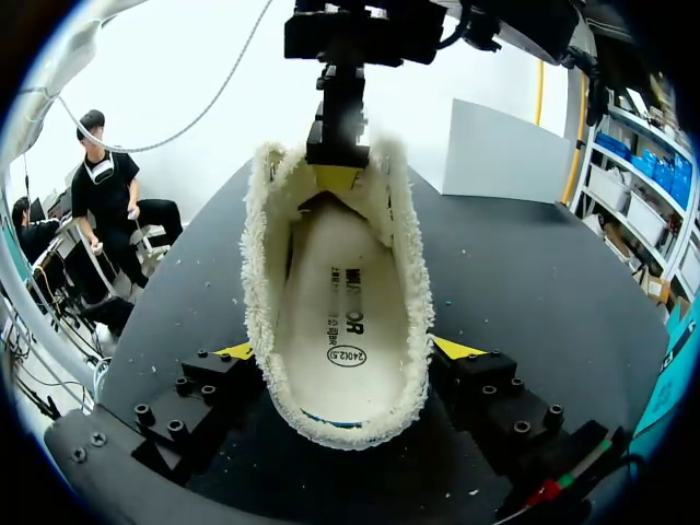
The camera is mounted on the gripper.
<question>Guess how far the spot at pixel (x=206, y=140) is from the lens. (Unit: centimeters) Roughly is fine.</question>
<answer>119</answer>
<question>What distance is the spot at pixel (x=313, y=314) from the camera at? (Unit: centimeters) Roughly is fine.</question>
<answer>11</answer>
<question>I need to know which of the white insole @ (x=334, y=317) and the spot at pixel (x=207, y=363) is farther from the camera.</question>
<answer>white insole @ (x=334, y=317)</answer>
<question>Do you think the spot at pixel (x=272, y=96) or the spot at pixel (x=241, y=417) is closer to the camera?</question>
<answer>spot at pixel (x=241, y=417)</answer>
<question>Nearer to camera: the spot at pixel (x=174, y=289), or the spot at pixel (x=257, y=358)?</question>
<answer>spot at pixel (x=257, y=358)</answer>
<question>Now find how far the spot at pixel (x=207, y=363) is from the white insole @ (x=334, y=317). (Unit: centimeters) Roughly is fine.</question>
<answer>6</answer>
